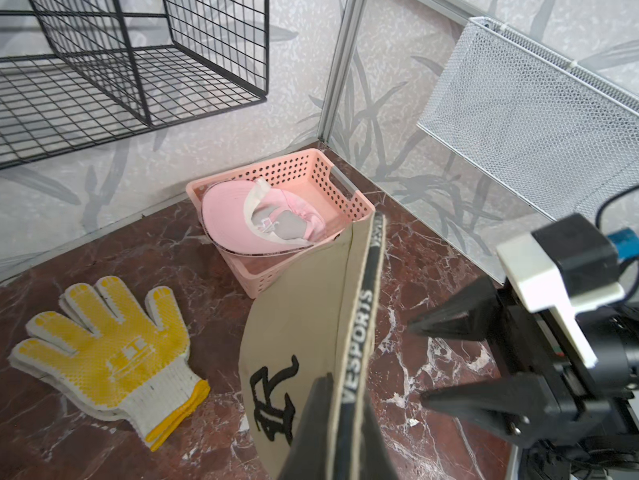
the yellow work glove located at (110, 349) tip-to-tip length = 23 cm
nearest to cam (the yellow work glove located at (110, 349)|the pink basket located at (317, 166)) = The yellow work glove
